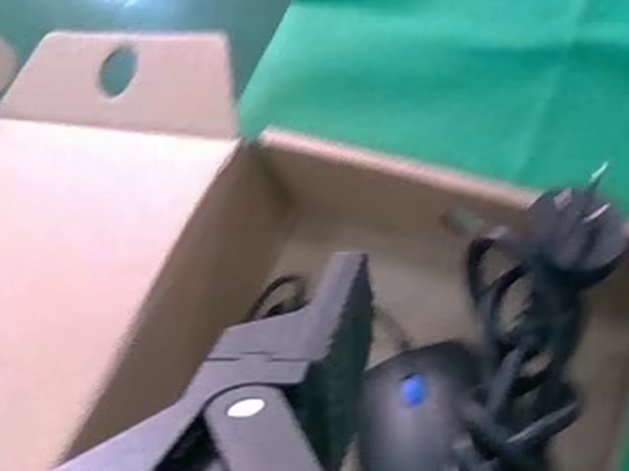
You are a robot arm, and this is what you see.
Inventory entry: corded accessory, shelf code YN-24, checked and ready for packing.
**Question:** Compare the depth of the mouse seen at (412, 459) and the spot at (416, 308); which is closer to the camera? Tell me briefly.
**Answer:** The mouse seen at (412, 459) is in front.

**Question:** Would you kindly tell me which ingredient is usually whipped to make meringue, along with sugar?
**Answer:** Egg whites

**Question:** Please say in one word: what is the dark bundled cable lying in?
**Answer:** Box

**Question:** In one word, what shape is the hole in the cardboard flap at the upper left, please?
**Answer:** Oval

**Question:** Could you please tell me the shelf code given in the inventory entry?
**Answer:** The shelf code is YN-24.

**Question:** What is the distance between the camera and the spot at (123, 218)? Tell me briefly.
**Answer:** Its depth is about 374 mm.

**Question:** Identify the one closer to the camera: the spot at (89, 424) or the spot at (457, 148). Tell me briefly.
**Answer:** It's the spot at (89, 424).

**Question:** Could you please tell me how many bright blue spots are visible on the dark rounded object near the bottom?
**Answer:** There is one bright blue spot on it.

